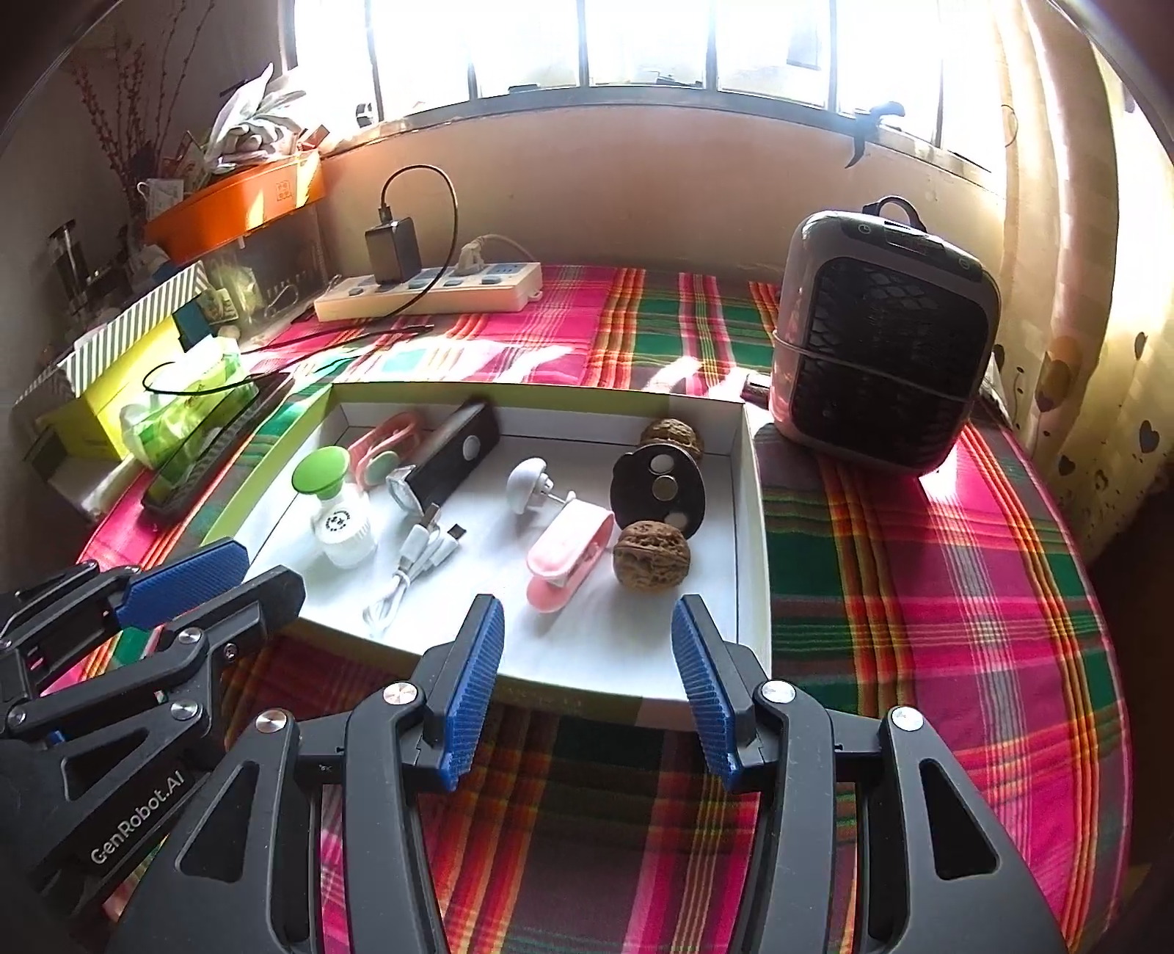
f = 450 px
What's the distance from my viewpoint to the walnut at pixel (650, 558)?
[A] 16.6 centimetres
[B] 11.4 centimetres
A
Does the walnut at pixel (650, 558) measure less than 5 centimetres from side to side?
[A] No
[B] Yes
B
